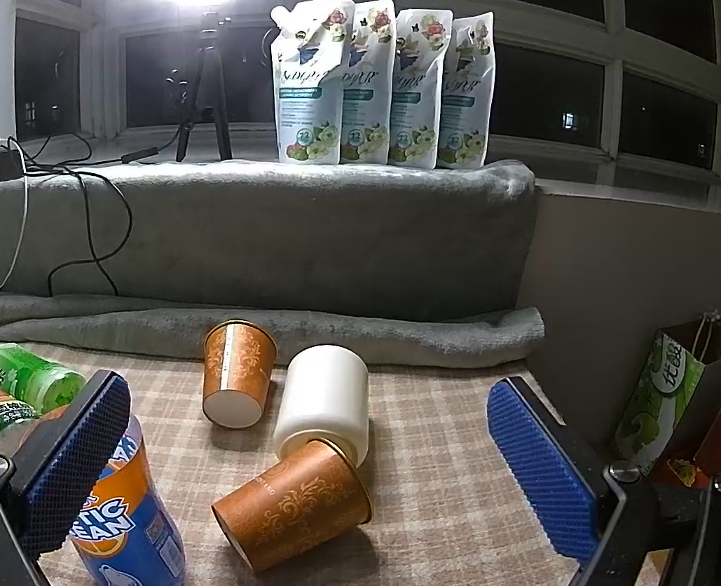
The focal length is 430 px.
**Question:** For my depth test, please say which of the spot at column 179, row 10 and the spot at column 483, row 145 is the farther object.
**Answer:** the spot at column 179, row 10

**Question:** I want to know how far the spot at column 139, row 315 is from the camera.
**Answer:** 0.434 m

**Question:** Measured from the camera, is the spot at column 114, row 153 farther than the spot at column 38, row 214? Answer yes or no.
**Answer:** yes

